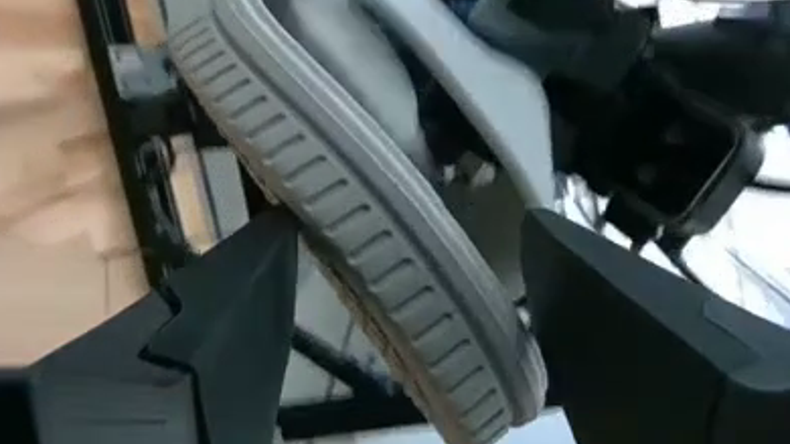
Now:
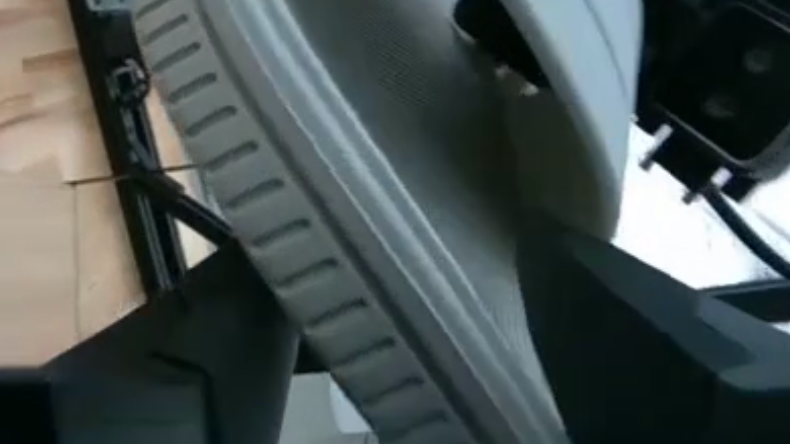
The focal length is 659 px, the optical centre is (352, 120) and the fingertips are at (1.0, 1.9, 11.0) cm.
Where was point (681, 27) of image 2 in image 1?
[604, 111]
